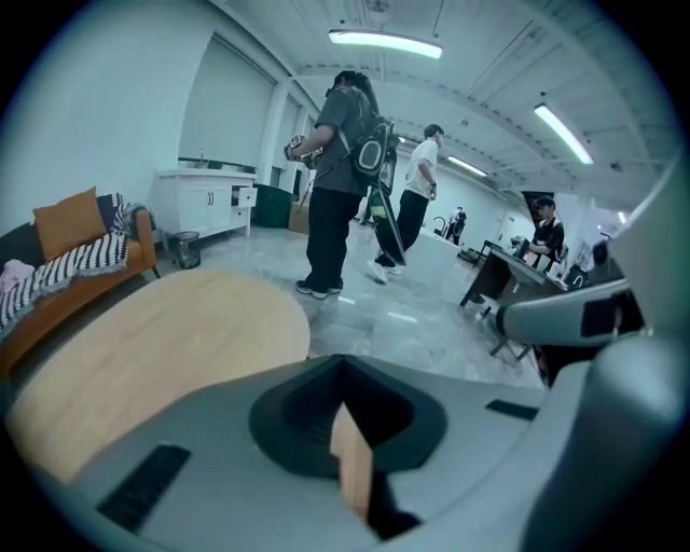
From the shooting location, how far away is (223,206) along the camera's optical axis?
1.405m

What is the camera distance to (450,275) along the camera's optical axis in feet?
8.537

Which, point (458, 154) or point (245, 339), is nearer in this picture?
point (245, 339)

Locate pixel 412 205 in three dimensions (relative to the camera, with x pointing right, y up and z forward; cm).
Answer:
(68.7, 70.2, 147.7)

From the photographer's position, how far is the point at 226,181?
131.6 centimetres

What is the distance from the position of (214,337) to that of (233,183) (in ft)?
6.038

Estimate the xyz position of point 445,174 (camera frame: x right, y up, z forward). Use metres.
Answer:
(3.256, 3.240, 4.182)

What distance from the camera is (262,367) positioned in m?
0.245

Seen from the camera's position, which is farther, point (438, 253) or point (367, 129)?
point (438, 253)

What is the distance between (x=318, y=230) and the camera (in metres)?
0.949

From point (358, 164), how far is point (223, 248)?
1602mm

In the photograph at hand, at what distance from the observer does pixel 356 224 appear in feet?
15.035

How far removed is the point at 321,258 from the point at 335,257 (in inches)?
3.61

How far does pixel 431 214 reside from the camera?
4.856 metres

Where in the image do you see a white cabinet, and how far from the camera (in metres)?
[205,205], 1.184 metres

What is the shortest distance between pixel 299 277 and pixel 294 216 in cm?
149.4

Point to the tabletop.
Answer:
(162, 346)

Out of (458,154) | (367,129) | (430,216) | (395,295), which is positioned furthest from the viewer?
(430,216)

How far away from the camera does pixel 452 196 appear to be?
14.541 feet
